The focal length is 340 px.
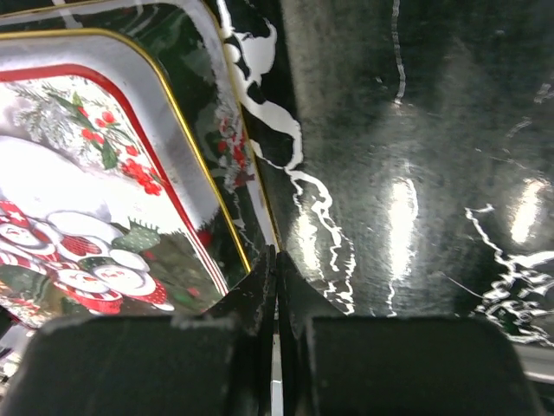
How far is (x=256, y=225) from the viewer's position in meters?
0.157

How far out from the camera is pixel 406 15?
4.19 inches

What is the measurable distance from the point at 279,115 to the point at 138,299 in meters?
0.112

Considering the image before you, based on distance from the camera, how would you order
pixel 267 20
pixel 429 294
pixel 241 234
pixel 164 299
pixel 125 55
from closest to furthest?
pixel 125 55 < pixel 267 20 < pixel 241 234 < pixel 164 299 < pixel 429 294

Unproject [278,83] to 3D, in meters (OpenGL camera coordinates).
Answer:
(-0.001, 0.051, -0.134)

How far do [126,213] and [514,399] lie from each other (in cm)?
11.6

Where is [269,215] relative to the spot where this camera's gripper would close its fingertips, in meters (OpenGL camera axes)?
(-0.004, 0.017, -0.039)

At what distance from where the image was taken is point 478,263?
17.8cm

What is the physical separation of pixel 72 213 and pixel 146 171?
0.156ft

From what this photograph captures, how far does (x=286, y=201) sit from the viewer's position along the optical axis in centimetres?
18.1

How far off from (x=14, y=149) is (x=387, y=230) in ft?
0.523

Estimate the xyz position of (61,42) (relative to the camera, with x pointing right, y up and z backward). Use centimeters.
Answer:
(-5.4, 4.2, -8.3)

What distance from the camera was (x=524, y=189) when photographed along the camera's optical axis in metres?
0.140

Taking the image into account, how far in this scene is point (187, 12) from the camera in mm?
114

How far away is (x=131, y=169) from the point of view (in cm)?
10.0

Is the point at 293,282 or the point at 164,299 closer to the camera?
the point at 293,282

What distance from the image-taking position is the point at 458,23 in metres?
0.105

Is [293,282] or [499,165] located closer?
[293,282]

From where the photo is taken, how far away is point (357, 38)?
0.115 m

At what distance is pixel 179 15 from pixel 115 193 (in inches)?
2.46

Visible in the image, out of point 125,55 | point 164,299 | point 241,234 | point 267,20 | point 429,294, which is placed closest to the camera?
point 125,55

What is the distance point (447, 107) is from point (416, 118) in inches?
0.43

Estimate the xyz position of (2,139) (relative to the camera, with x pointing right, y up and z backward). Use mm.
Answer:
(-84, 22, -101)

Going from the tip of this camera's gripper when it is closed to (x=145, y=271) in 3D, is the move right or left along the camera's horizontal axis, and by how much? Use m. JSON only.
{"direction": "left", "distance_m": 0.057}

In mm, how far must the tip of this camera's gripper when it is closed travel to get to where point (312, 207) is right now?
41

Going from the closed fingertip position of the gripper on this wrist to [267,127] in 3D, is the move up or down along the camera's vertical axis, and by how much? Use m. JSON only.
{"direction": "up", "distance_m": 0.057}

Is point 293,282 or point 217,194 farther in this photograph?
point 217,194
